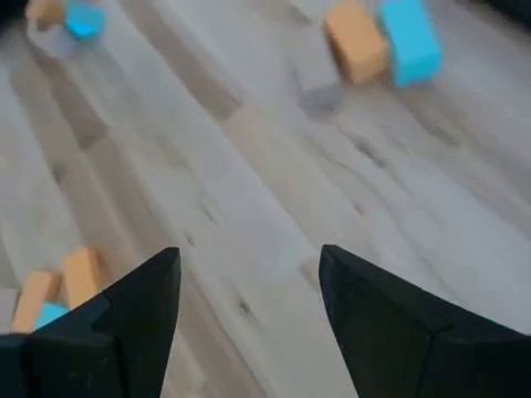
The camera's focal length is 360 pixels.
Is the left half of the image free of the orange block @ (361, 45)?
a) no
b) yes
b) yes
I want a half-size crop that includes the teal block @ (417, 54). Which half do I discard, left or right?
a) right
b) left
b) left
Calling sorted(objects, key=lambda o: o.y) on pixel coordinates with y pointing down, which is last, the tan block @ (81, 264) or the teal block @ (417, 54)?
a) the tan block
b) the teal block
a) the tan block
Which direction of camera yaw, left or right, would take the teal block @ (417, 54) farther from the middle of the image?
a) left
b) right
a) left
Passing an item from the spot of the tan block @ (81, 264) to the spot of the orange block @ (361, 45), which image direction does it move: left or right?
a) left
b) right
b) right
